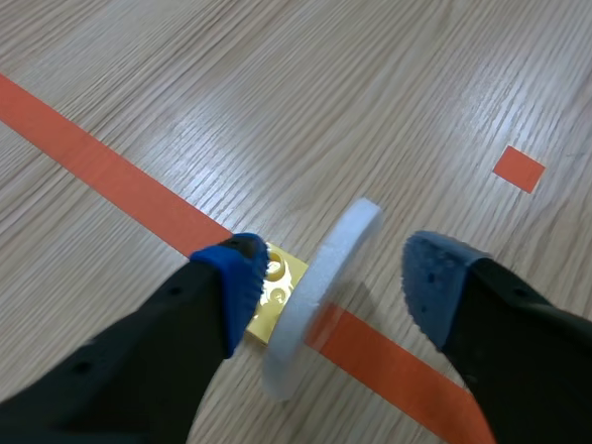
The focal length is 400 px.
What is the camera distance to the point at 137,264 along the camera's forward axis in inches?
7.03

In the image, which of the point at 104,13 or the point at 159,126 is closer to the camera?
the point at 159,126

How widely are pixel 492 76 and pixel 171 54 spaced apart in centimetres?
18.0

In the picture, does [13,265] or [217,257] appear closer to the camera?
[217,257]

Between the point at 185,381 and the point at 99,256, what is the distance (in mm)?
107

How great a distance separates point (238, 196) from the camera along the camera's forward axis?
0.192 m

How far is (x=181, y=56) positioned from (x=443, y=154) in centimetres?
15.5

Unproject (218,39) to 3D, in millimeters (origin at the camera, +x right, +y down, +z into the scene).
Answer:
(-45, -106, 233)

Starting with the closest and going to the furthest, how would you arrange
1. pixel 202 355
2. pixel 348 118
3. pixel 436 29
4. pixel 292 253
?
pixel 202 355 < pixel 292 253 < pixel 348 118 < pixel 436 29

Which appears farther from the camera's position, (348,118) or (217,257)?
(348,118)

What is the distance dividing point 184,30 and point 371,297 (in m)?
0.187

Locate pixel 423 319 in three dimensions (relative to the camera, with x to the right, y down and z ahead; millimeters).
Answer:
(43, 33, 131)

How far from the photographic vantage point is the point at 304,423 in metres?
0.151

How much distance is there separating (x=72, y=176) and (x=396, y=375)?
179 millimetres

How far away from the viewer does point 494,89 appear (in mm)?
213

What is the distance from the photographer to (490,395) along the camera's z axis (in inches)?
3.89

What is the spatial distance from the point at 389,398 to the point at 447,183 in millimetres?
103

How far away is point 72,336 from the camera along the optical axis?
0.166m

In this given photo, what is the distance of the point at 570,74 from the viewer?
215 millimetres

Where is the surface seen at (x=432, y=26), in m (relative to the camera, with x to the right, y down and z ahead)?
(0.080, -0.114, 0.232)

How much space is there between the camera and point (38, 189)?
19.5 centimetres

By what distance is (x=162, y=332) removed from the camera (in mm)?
85

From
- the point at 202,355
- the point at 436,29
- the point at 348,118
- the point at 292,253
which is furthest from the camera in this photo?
the point at 436,29
